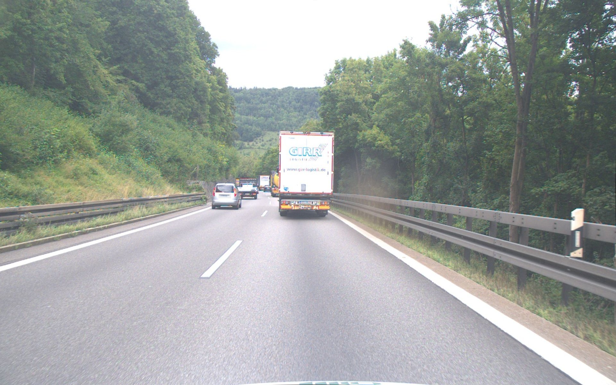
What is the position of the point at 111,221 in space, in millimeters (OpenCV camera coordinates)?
(-7202, 1093, 18531)

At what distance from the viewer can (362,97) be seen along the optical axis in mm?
47817

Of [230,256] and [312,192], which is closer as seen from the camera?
[230,256]

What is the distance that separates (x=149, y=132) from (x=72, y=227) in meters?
26.0

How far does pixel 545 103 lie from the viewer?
1989 centimetres

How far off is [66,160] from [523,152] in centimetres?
2060

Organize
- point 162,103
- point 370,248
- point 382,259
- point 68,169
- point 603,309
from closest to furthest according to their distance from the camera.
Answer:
point 603,309 → point 382,259 → point 370,248 → point 68,169 → point 162,103

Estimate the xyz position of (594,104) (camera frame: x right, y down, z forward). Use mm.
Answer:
(8733, -2516, 16062)

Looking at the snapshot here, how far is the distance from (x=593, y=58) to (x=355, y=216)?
12912 mm

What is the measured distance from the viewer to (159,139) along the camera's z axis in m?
40.7

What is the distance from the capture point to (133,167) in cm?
3326

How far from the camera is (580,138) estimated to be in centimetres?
1846

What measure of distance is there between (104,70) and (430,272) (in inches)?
1488

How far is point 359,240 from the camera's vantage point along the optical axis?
14.8m

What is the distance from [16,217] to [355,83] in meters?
38.9

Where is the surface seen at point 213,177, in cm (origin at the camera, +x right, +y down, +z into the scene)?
(-958, -112, 5008)

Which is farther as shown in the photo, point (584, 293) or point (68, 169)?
point (68, 169)

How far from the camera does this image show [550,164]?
19260mm

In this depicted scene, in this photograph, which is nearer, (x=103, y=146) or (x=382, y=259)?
(x=382, y=259)

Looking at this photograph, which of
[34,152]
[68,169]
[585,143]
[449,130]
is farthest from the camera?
[449,130]

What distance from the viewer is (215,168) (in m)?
51.3

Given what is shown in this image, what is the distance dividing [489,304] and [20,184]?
1707cm

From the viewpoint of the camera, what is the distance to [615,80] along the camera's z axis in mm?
18036
